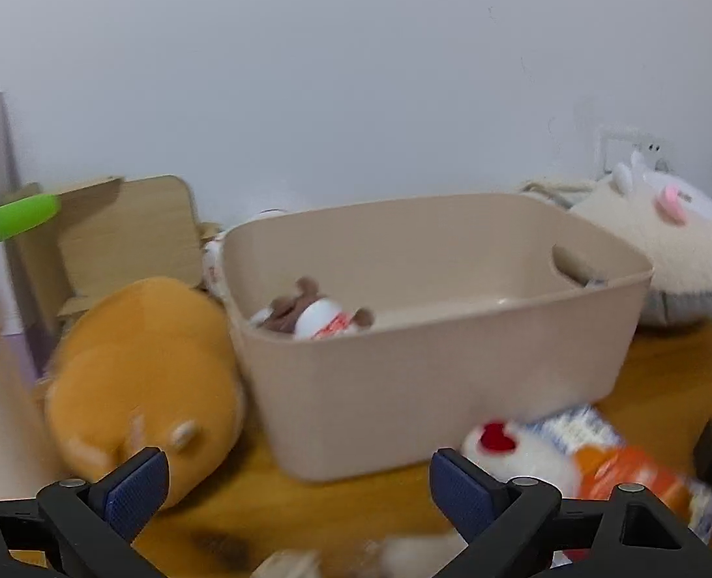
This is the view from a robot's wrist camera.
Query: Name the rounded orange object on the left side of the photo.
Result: It is an orange plush toy.
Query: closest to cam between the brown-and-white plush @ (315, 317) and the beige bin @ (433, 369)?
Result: beige bin
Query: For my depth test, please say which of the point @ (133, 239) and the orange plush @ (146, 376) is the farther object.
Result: point @ (133, 239)
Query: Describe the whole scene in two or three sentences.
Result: A robot gripper reaches over a wooden-looking surface where a large open bin stands against a pale wall. Soft toys lie in and around the bin, and some colourful packets are at the lower right. A wall socket is visible in the background on the right.
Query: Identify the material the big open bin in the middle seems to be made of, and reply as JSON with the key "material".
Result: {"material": "plastic"}
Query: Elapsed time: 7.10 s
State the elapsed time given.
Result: 7.10 s
